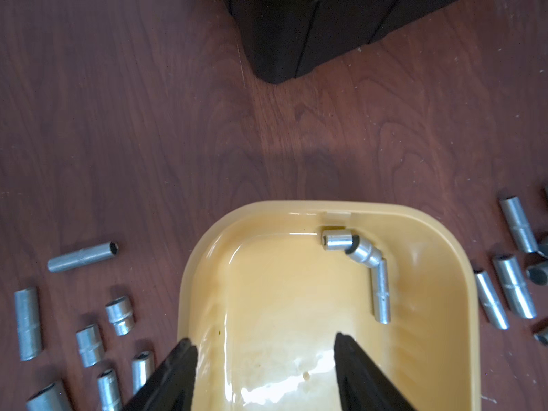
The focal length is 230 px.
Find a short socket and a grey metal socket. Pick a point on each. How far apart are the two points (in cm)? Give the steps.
Short socket: at (118, 308), depth ≈ 17.1 cm
Grey metal socket: at (28, 326), depth ≈ 17.2 cm
Gap in the image plane ≈ 6.9 cm
Depth gap = 17.2 - 17.1 = 0.1 cm
Straight-line distance = √(gap in the image plane² + depth gap²) = √(6.9² + 0.1²) = 6.9 cm
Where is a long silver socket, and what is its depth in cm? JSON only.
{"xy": [88, 255], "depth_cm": 17.7}
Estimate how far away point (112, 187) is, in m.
0.188
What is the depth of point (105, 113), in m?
0.191
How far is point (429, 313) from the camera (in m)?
0.163
